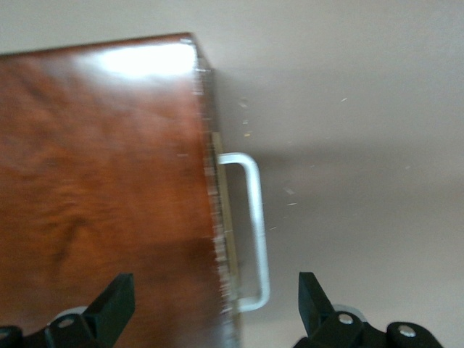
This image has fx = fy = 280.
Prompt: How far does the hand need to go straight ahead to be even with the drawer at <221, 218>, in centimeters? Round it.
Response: 5

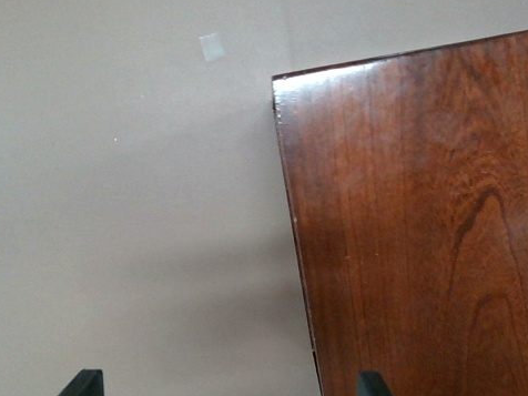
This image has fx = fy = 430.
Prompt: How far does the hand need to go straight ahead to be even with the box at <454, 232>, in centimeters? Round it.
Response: 18

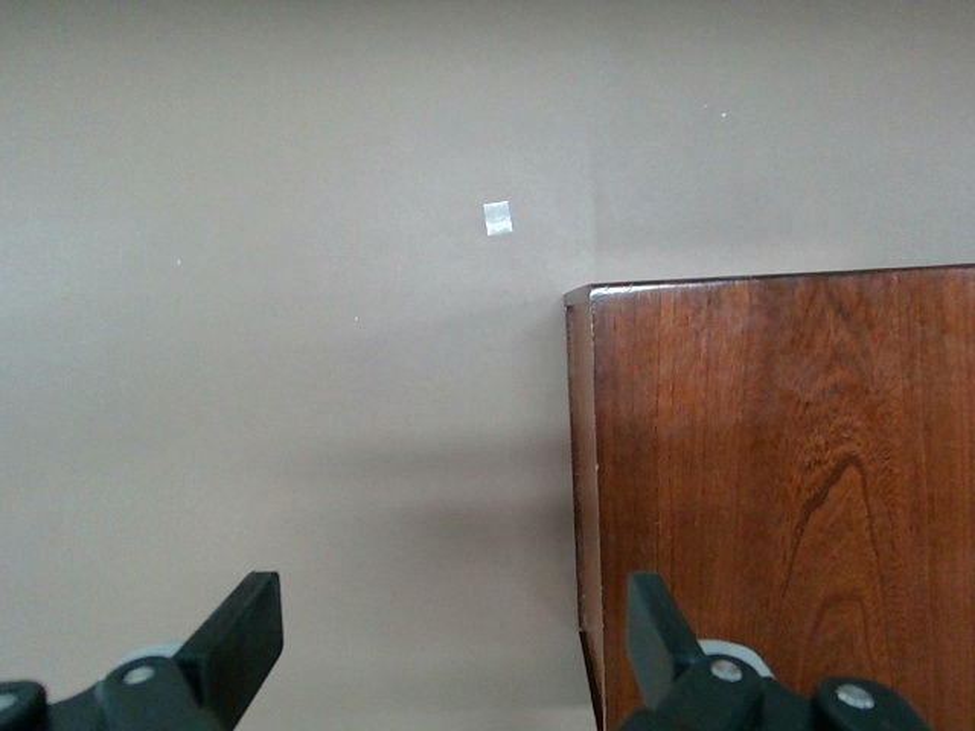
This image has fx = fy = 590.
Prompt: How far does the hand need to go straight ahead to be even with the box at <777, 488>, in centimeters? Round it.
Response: 20

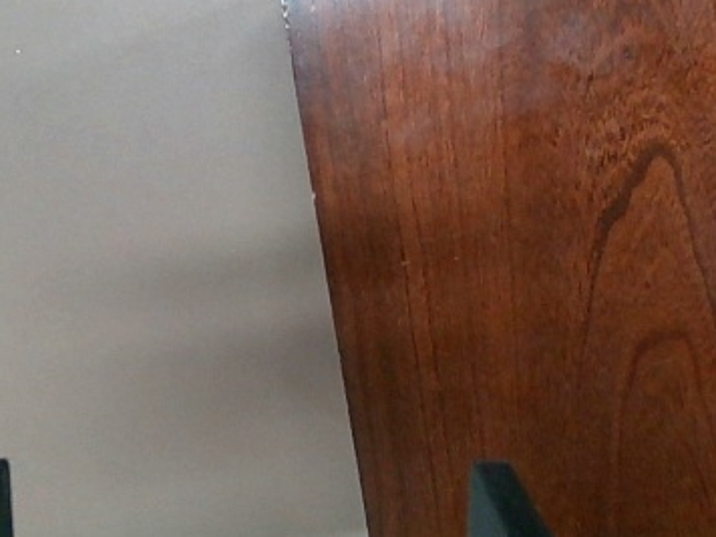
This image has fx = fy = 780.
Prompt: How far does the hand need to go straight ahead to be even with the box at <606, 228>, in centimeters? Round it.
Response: 19

